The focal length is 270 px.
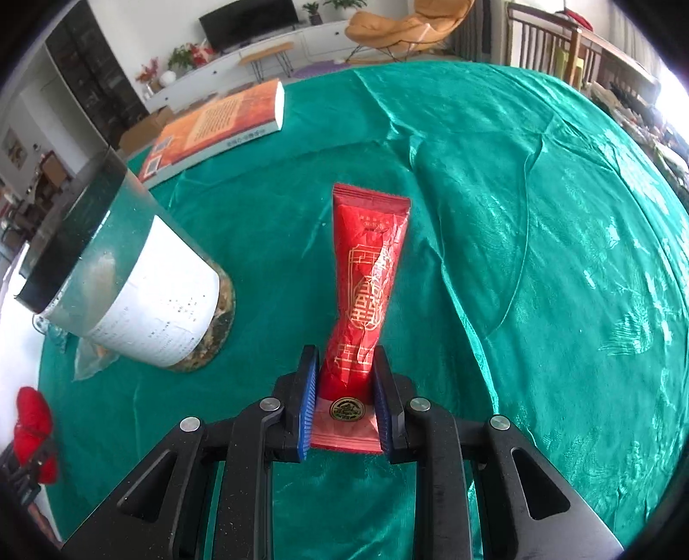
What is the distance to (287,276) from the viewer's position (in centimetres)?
15.7

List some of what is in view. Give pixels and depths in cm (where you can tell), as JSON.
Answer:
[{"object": "orange book", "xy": [215, 124], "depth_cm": 25.6}, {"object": "black lid", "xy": [73, 228]}]

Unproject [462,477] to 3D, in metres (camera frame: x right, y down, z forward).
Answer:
(0.028, 0.045, 0.045)

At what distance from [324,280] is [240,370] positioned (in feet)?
0.231

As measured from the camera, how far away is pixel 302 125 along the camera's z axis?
0.800ft

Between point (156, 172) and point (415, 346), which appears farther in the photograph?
point (156, 172)

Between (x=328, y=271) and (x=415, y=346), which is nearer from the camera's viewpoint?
(x=415, y=346)

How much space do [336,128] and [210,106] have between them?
0.747 ft

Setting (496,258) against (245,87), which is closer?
(496,258)

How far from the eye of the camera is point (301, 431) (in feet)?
0.226

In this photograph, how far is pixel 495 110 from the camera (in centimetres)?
21.1

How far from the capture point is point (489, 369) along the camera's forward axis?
111 mm

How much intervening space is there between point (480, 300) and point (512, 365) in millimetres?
39

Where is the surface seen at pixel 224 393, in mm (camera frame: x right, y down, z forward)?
(-65, 61, 131)

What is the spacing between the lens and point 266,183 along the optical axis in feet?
0.670

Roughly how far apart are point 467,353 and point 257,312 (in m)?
0.116

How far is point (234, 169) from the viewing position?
0.228 metres

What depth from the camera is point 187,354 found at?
125 mm
